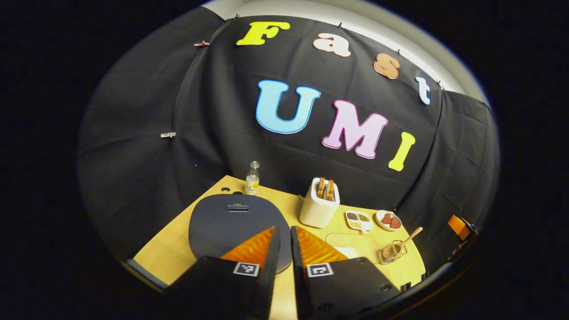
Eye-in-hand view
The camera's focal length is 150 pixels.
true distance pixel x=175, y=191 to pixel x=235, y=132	638 millimetres.
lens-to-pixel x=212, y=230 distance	225 millimetres.
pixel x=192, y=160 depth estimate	775 millimetres.
